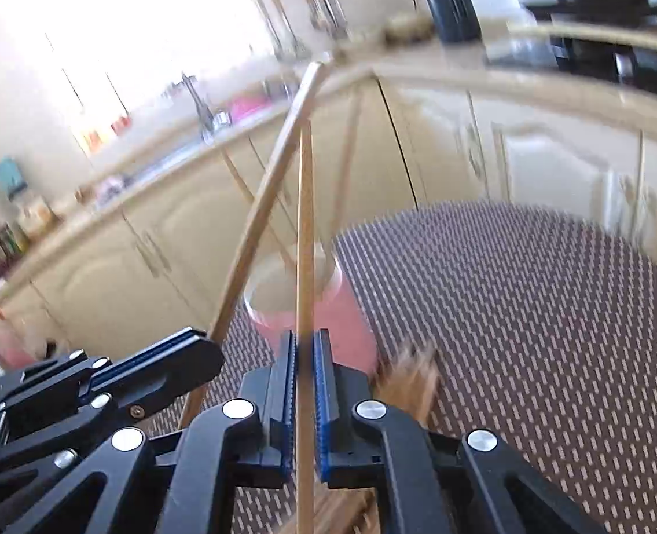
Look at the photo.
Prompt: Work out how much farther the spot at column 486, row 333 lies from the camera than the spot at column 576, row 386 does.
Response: Approximately 7.5 centimeters.

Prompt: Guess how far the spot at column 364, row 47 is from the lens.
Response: I'd say 126.3 centimeters.

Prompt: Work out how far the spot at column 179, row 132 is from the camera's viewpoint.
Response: Around 133.0 centimeters.

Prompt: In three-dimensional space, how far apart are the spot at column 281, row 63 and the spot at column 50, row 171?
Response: Approximately 112.3 centimeters.

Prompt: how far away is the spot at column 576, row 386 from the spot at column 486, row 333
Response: Straight line: 9.8 centimeters.

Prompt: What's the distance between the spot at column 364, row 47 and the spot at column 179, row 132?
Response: It's about 85.4 centimeters.

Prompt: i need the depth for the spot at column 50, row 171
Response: That's 114.8 centimeters.

